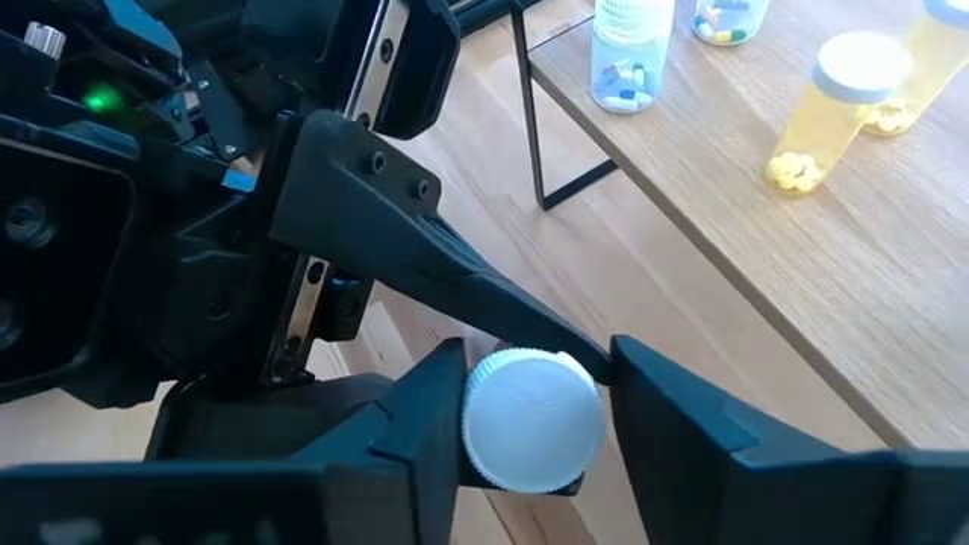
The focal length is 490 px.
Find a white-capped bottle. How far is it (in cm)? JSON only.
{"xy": [530, 420], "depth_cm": 8.8}
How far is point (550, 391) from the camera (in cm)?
8.8
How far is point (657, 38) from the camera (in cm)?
20.7
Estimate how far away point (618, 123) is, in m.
0.238
